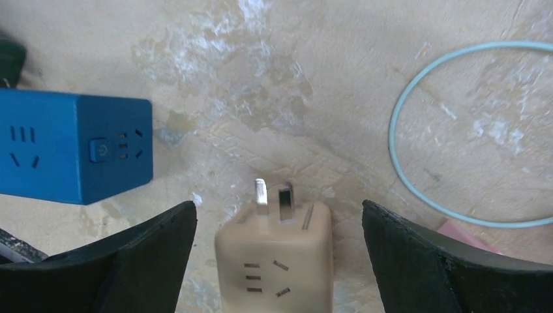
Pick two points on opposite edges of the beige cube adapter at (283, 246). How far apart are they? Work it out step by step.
Physical size: about 5.5 cm
Edges: (215, 246), (331, 246)
Apparent size = 331 - 215 = 116 px
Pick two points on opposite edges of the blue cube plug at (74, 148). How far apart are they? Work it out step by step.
Physical size: about 5.6 cm
Edges: (71, 202), (79, 94)
Apparent size = sqrt((79 - 71)^2 + (202 - 94)^2) = 108 px
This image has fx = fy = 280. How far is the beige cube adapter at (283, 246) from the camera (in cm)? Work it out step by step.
Depth = focal length * physical size / apparent size = 280 * 5.5 / 116 = 13.3 cm
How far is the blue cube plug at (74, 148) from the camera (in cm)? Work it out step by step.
Depth = focal length * physical size / apparent size = 280 * 5.6 / 108 = 14.5 cm
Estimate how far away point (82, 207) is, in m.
0.22
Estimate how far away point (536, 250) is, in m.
0.16
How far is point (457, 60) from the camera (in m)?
0.15
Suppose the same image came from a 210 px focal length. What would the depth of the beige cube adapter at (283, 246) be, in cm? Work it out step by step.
Depth = focal length * physical size / apparent size = 210 * 5.5 / 116 = 10.0 cm
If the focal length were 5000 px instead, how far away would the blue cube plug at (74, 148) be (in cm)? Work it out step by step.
Depth = focal length * physical size / apparent size = 5000 * 5.6 / 108 = 259.3 cm
